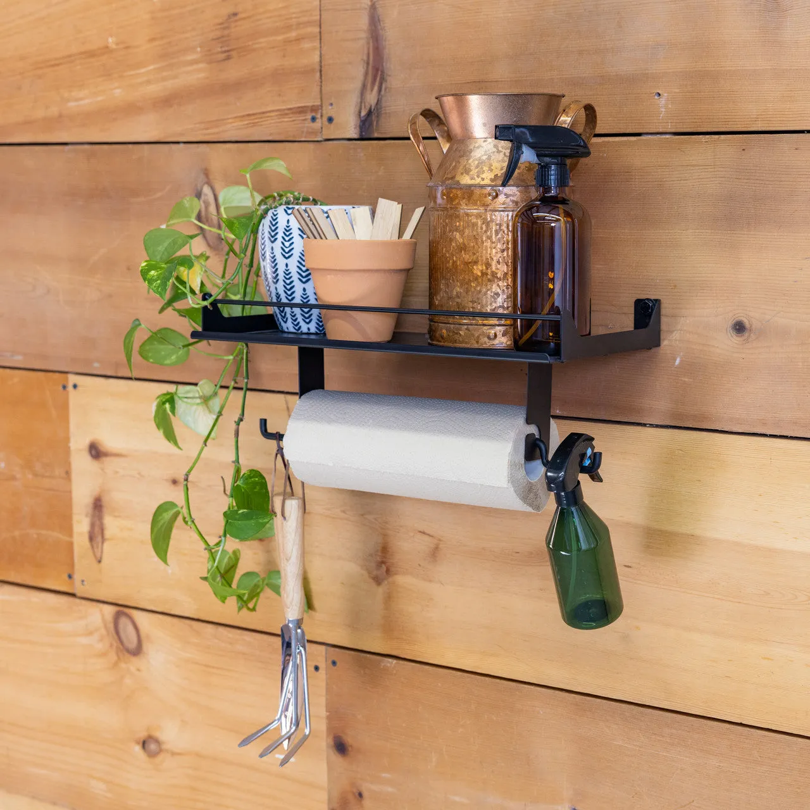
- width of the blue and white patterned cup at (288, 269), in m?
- Looks like 0.117 meters.
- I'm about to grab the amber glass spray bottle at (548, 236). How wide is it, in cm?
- About 7.1 centimeters across.
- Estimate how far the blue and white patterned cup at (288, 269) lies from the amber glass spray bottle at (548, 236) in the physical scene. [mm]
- Looks like 290 millimeters.
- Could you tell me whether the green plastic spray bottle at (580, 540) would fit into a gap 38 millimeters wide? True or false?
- false
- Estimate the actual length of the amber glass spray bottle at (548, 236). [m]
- I'd guess 0.209 meters.
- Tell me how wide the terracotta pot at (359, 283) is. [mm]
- About 98 millimeters across.
